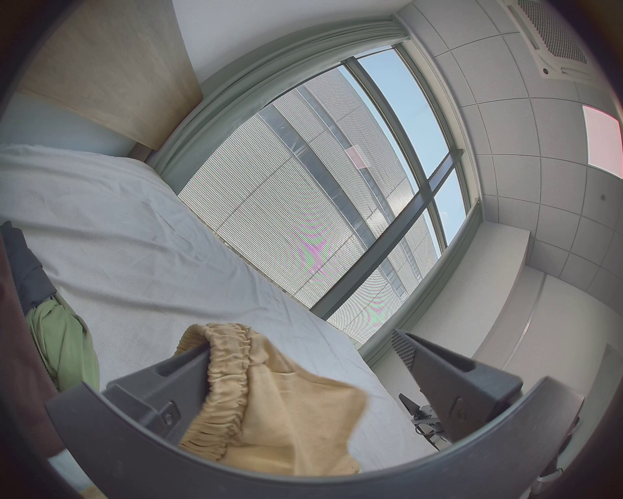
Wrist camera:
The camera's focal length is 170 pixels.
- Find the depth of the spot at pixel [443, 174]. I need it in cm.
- 146.5 centimetres or so.
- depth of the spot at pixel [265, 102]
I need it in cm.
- The camera is 72.9 centimetres from the spot at pixel [265, 102].
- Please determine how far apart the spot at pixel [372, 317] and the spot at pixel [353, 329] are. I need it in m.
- It comes to 0.237 metres.
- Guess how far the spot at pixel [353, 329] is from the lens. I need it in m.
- Maybe 1.542 metres.
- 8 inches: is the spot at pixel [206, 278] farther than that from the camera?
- Yes.
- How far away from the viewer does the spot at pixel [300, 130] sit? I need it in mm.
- The spot at pixel [300, 130] sits about 992 millimetres away.
